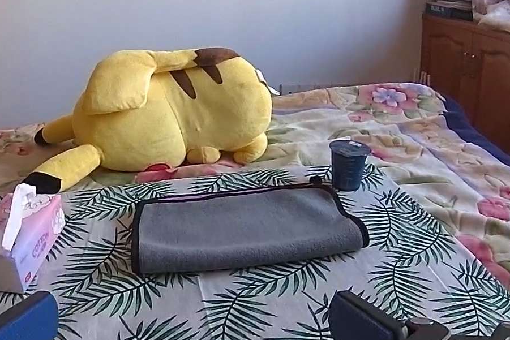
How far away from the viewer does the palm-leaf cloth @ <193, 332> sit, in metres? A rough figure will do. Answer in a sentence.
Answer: The depth of the palm-leaf cloth @ <193, 332> is 0.39 metres.
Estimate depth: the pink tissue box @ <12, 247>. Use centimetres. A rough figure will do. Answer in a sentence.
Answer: Measured from the camera, the pink tissue box @ <12, 247> is 44 centimetres away.
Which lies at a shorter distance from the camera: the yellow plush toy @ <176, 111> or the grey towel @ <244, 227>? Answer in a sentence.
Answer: Out of the yellow plush toy @ <176, 111> and the grey towel @ <244, 227>, closest to the camera is the grey towel.
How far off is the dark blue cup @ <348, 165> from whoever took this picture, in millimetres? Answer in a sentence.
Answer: The camera is separated from the dark blue cup @ <348, 165> by 613 millimetres.
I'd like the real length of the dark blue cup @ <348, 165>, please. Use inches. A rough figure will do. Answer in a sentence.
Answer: Tip to tip, the dark blue cup @ <348, 165> measures about 3 inches.
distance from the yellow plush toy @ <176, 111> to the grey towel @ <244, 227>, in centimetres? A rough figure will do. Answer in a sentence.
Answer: distance from the yellow plush toy @ <176, 111> to the grey towel @ <244, 227> is roughly 31 centimetres
